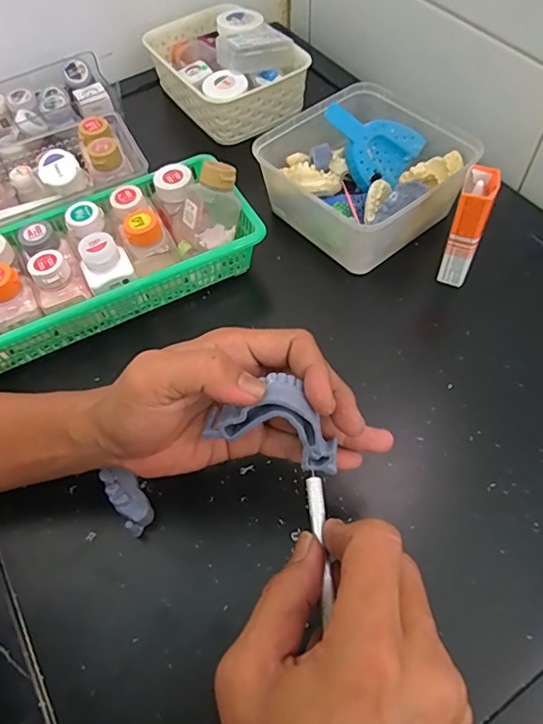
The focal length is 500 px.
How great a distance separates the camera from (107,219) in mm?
447

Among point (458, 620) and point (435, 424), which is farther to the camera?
point (435, 424)

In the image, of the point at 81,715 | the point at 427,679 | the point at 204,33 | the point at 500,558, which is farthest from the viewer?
the point at 204,33

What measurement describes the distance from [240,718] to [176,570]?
6.54 inches

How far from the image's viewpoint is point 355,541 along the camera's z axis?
0.209 metres

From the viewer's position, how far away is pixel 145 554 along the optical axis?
1.157 ft

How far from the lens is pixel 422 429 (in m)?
0.389

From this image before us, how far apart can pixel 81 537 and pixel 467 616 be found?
26.5cm

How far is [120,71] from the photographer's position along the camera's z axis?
0.693m

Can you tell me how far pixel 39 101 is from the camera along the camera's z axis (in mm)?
563

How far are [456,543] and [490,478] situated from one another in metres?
0.056

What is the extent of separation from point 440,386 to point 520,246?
18.4cm

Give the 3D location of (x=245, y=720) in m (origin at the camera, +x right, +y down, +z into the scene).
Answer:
(-0.010, 0.134, 0.188)

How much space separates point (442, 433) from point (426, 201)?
0.652 feet

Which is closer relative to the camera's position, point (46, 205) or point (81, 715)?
point (81, 715)

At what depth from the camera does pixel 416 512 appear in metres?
0.356

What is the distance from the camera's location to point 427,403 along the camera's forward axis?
40.1 cm

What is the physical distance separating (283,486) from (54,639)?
17.8 cm

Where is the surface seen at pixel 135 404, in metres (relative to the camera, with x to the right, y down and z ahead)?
(-0.071, 0.022, 0.262)

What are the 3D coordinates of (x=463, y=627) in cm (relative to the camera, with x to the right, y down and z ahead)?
(12.0, 16.6, 31.6)

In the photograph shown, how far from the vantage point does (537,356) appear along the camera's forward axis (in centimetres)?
41.5

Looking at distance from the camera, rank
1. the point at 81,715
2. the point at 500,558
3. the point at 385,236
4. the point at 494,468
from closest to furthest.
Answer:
the point at 81,715, the point at 500,558, the point at 494,468, the point at 385,236

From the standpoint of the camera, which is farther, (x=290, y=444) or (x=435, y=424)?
(x=435, y=424)
